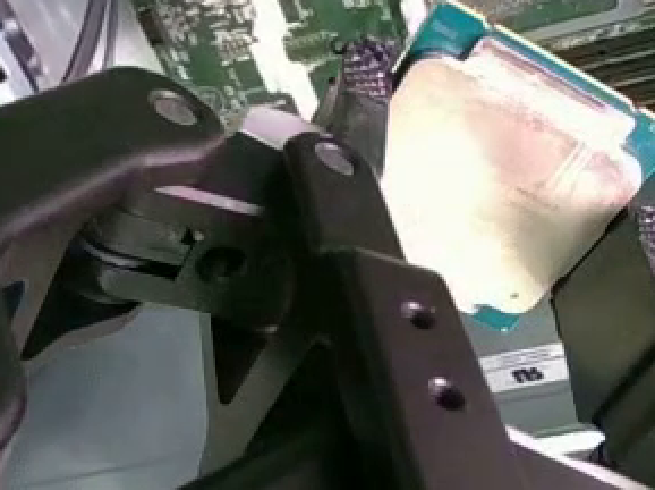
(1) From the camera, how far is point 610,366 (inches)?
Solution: 5.2 in
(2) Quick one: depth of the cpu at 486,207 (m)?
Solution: 0.145 m
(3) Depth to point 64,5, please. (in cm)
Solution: 35.3 cm
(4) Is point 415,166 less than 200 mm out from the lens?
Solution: yes
